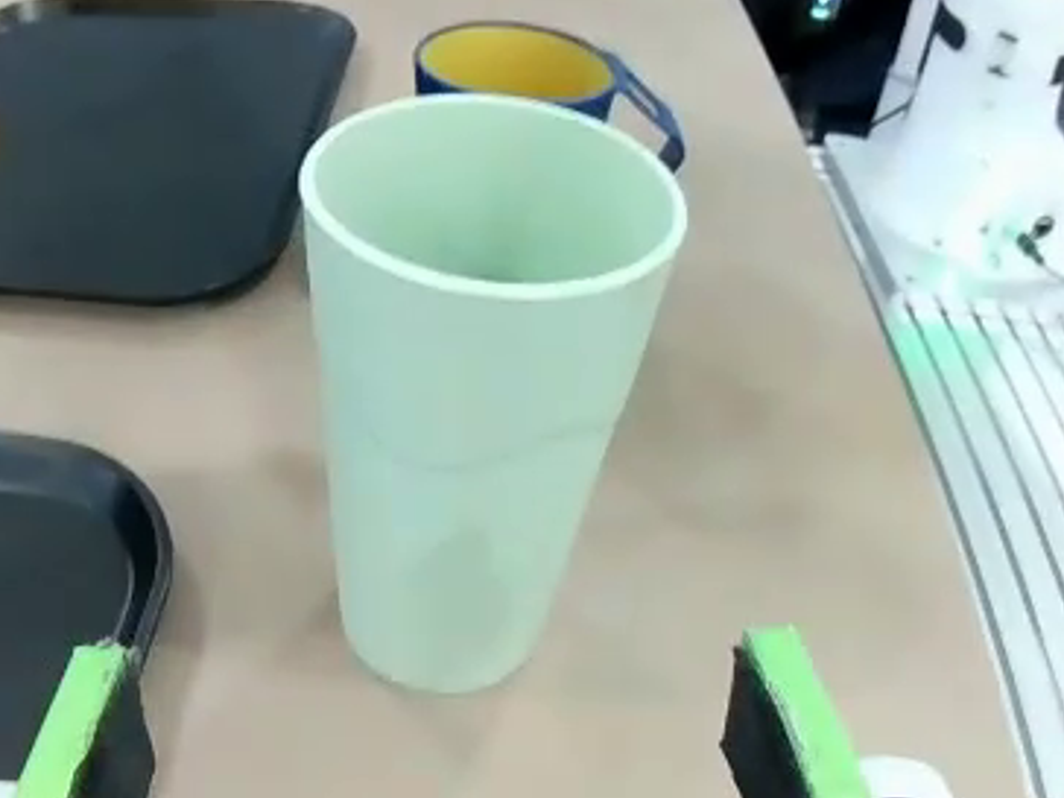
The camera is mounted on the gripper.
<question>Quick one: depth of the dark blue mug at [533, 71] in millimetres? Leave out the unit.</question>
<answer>425</answer>
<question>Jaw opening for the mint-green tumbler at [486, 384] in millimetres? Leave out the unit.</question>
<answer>74</answer>
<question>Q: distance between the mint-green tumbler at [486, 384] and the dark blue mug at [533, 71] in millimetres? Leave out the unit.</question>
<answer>245</answer>
